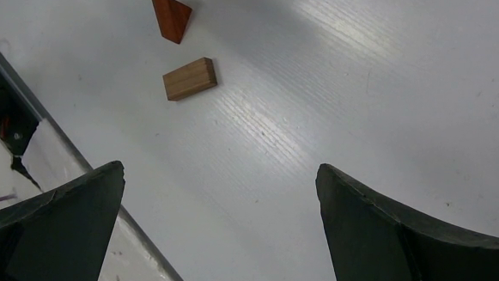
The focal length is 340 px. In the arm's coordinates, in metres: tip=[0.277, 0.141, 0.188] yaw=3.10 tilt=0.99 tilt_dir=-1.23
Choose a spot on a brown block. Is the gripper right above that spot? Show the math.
Brown block: pixel (192, 78)
Where the gripper would land: (327, 150)
Error right in the image ≈ -0.137 m
Error up in the image ≈ 0.073 m
Image right, in the arm's axes = (cos(yaw), sin(yaw)) = (cos(3.10), sin(3.10)) = (-0.999, 0.042)
Image up, in the arm's axes = (-sin(yaw), cos(yaw)) = (-0.042, -0.999)
Move = error right · image right + error up · image up = -0.137 · (-0.999, 0.042) + 0.073 · (-0.042, -0.999) = (0.134, -0.079) m
Goal = tip + move = (0.277, 0.141) + (0.134, -0.079) = (0.411, 0.062) m
Length of the move = √(0.134² + (-0.079)²) = 0.156 m
Lined up (within 0.02 m)? 0.156 ≥ 0.02, so no
